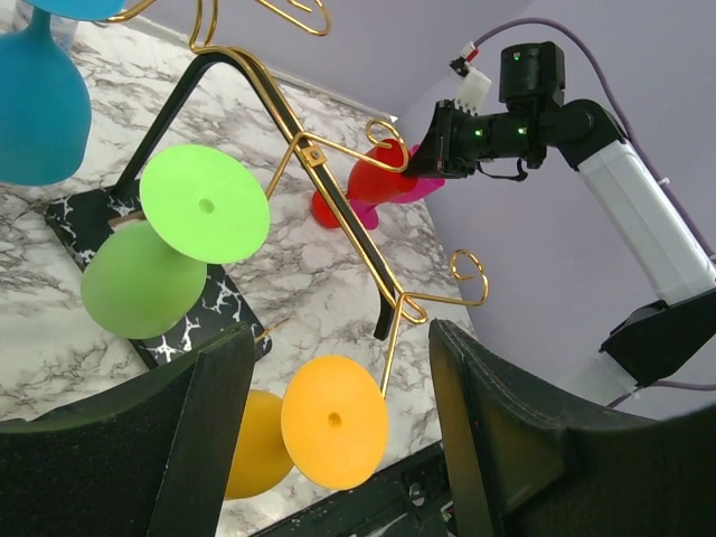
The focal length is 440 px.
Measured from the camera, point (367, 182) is 25.7 in away.
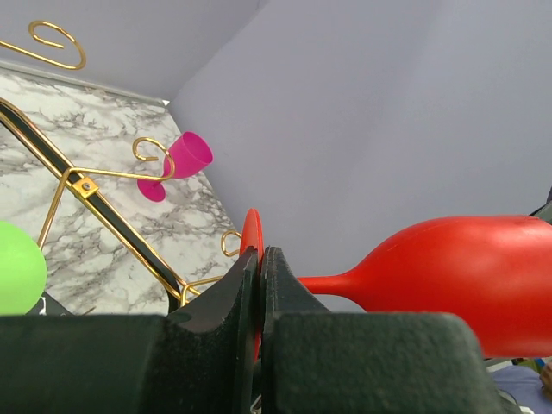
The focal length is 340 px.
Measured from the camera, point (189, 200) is 34.4 in away.
